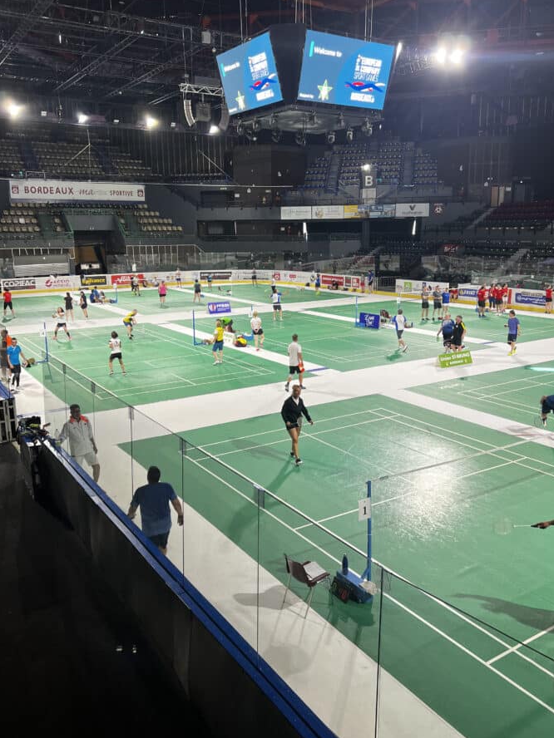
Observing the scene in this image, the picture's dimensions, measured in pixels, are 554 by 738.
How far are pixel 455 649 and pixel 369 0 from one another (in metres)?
42.1

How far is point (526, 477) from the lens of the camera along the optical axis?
1232 cm

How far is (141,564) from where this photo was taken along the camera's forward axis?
7.78m

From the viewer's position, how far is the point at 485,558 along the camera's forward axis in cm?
928

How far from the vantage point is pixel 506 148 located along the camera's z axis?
53.1m

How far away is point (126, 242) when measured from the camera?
56743mm

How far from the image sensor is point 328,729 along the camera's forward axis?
17.3 feet

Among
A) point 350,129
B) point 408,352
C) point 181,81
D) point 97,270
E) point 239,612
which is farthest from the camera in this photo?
point 97,270

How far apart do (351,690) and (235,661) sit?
1.11 meters

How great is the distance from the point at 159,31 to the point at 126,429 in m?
34.5

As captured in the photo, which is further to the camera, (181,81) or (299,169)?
(299,169)

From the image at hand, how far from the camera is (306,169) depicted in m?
63.1

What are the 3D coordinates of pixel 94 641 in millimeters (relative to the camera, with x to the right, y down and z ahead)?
(-2084, 3110, 7432)

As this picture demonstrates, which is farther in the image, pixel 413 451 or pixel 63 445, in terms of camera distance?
pixel 413 451

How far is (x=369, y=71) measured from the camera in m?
28.5

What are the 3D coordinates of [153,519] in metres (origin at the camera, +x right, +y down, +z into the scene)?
(-1.54, 1.89, 8.09)

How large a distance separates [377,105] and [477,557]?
25061mm

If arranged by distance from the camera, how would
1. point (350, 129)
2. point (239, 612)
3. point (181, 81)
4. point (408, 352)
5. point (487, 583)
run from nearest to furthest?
1. point (239, 612)
2. point (487, 583)
3. point (408, 352)
4. point (350, 129)
5. point (181, 81)

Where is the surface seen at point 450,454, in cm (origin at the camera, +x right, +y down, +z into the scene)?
(369, 181, 1359)

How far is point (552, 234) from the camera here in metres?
46.3

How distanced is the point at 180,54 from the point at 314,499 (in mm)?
37467

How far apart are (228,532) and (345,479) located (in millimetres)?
5199

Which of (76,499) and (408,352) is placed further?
(408,352)
